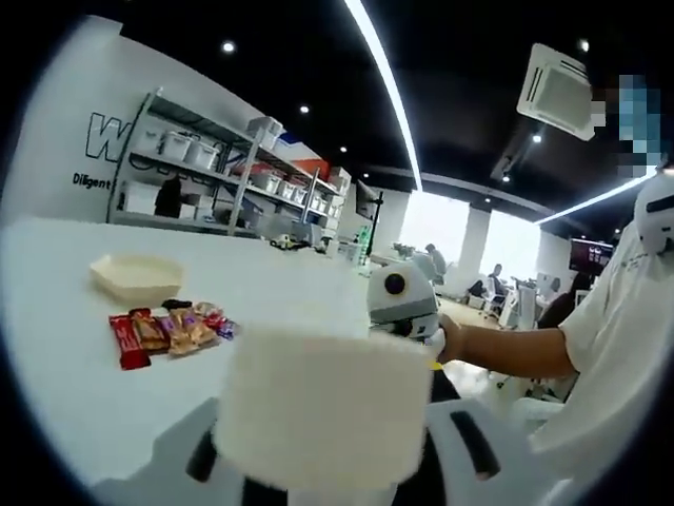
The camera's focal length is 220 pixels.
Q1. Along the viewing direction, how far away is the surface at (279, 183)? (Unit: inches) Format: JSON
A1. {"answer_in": 118.0}

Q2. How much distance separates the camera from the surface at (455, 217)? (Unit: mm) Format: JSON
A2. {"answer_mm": 4978}

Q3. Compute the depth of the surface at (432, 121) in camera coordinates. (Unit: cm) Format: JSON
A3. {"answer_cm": 275.4}

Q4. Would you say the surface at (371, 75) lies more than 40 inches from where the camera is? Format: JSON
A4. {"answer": true}

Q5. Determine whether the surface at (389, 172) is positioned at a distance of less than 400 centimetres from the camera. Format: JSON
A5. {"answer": false}

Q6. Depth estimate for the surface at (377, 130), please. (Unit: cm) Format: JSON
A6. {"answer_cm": 339.8}

